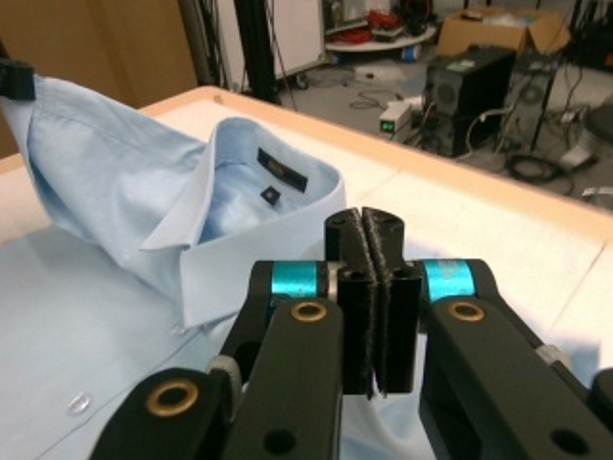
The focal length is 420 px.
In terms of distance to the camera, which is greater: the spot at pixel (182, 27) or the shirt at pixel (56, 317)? The spot at pixel (182, 27)
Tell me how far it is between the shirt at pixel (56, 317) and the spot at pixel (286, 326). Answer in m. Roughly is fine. Approximately 0.33 meters
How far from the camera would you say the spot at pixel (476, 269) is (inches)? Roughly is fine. Approximately 3 inches
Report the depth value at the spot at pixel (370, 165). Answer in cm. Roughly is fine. Approximately 47 centimeters
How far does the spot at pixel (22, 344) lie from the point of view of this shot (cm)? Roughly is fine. Approximately 31 centimeters
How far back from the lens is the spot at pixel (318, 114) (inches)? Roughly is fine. Approximately 89 inches
